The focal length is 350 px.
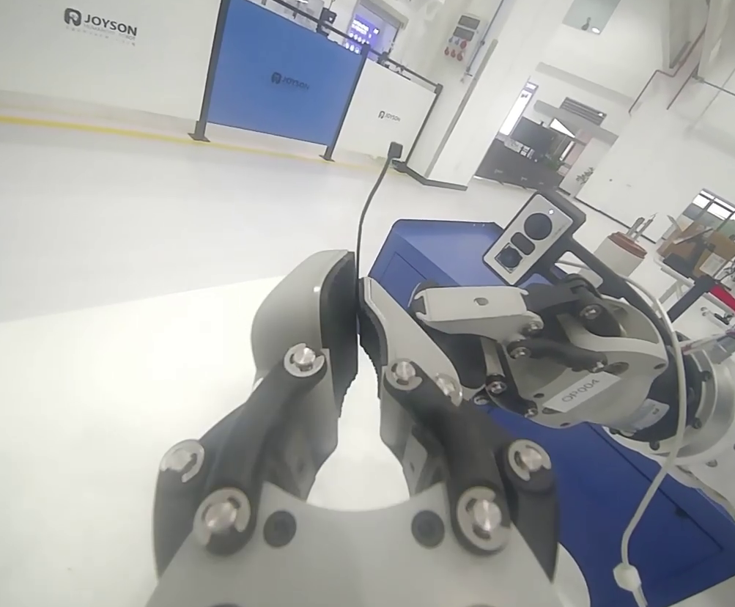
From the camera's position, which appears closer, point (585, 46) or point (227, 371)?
point (227, 371)

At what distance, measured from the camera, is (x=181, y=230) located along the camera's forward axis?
1.766 metres

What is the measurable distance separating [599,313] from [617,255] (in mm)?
620

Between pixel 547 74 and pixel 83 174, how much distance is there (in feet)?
22.532

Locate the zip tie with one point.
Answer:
(362,214)

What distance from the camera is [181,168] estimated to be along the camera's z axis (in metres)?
2.283

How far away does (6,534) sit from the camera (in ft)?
0.751

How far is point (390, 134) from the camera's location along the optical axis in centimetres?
416.3

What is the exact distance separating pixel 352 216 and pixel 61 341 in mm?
2612

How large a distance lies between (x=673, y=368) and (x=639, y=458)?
1.078 feet

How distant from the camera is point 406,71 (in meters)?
3.742

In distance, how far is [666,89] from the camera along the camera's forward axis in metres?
5.047

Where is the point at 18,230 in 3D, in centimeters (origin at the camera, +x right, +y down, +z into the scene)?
(-143.0, -29.4, 132.3)

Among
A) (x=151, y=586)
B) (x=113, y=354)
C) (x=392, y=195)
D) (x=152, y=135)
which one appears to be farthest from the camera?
(x=392, y=195)

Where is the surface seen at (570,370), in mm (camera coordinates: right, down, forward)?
(92, 30, 160)

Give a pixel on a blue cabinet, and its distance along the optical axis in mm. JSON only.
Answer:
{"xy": [434, 243], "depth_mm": 629}

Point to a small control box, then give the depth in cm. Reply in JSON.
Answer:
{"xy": [533, 232], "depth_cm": 23.4}

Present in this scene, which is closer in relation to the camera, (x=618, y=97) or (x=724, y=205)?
(x=724, y=205)

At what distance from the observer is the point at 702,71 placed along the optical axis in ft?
15.433

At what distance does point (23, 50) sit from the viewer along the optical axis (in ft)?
5.837
